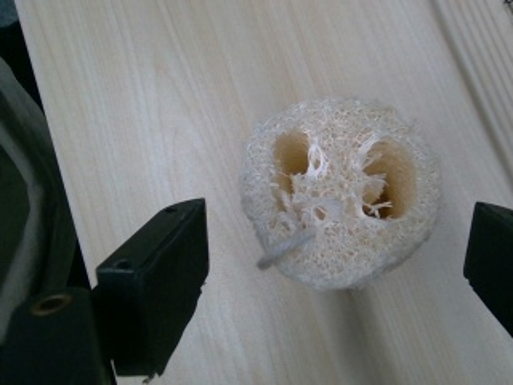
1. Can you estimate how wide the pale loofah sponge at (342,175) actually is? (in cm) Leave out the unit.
5.8
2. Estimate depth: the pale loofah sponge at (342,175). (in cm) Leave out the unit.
10.4
